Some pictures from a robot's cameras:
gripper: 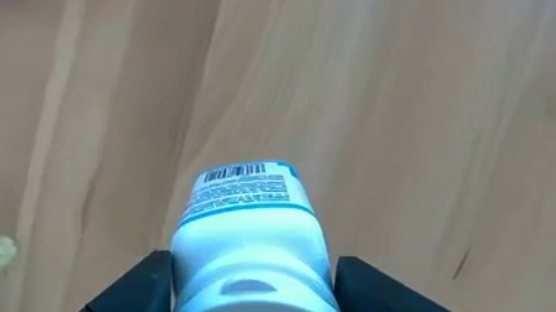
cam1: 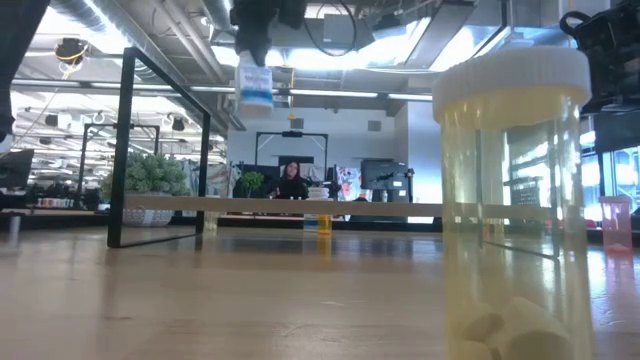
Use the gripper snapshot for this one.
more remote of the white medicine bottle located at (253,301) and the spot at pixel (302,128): the spot at pixel (302,128)
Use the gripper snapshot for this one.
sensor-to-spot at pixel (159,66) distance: 32.5 cm
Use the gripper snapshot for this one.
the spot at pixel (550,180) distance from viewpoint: 39.0 cm
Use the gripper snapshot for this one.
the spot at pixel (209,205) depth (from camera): 11.7 cm
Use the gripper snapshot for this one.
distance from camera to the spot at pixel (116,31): 31.8 cm
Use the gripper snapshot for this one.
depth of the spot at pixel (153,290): 7.9 cm
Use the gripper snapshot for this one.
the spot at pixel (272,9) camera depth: 29.2 cm
